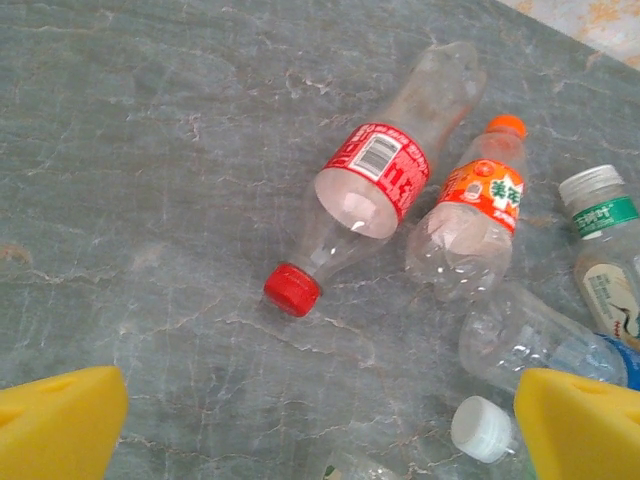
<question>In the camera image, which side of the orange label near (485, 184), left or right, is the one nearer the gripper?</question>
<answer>left</answer>
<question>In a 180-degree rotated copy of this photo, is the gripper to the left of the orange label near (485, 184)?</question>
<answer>no</answer>
